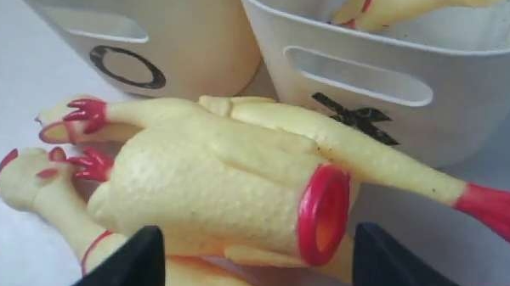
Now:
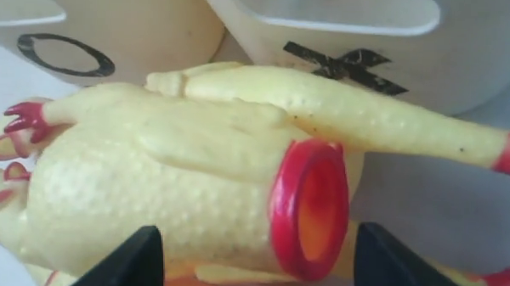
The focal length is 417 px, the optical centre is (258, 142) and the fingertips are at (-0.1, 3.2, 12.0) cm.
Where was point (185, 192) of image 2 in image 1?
[240, 187]
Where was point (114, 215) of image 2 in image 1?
[185, 195]
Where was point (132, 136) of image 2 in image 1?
[204, 141]
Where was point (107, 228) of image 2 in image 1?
[178, 204]
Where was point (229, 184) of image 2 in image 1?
[273, 186]
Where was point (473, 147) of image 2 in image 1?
[442, 190]
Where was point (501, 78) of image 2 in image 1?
[469, 147]
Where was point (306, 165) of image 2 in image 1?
[328, 182]
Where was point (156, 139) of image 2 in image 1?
[225, 147]
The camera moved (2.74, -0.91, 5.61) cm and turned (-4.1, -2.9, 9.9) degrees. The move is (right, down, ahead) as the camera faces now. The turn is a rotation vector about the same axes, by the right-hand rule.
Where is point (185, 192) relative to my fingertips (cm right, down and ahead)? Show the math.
Match in image 1: (240, 187)
Lens distortion: small
Without the rotation = (240, 187) rotated by (4.1, 2.9, -9.9) degrees = (266, 158)
Disparity in x = 266 - 185 = 81 px
Pixels from centre = 266 - 258 = 8 px
Depth = (focal length * move right - pixels from centre * move ahead) / disparity = (417 * 2.74 - 8 * 5.61) / 81 = (1142.58 - 44.88) / 81 = 1097.7 / 81 = 13.6 cm
Right of the camera = (x - centre x) * depth / focal length = (185 - 258) * 13.6 / 417 = -2.4 cm
Down from the camera = (y - centre y) * depth / focal length = (192 - 142) * 13.6 / 417 = 1.6 cm
Offset = (right, down, depth) - fingertips = (-2.4, 1.6, 13.6) - (-0.1, 3.2, 12.0) = (-2.3, -1.6, 1.6) cm
Would closing now pinch that exact spot? no
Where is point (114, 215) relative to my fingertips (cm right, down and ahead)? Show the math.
Match in image 1: (185, 195)
Lens distortion: small
Without the rotation = (185, 195) rotated by (4.1, 2.9, -9.9) degrees = (214, 175)
Disparity in x = 214 - 114 = 100 px
Pixels from centre = 214 - 258 = -44 px
Depth = (focal length * move right - pixels from centre * move ahead) / disparity = (417 * 2.74 - (-44) * 5.61) / 100 = (1142.58 - (-246.84)) / 100 = 1389.42 / 100 = 13.9 cm
Right of the camera = (x - centre x) * depth / focal length = (114 - 258) * 13.9 / 417 = -4.8 cm
Down from the camera = (y - centre y) * depth / focal length = (215 - 142) * 13.9 / 417 = 2.4 cm
Offset = (right, down, depth) - fingertips = (-4.8, 2.4, 13.9) - (-0.1, 3.2, 12.0) = (-4.7, -0.8, 1.9) cm
Would closing now pinch that exact spot? no
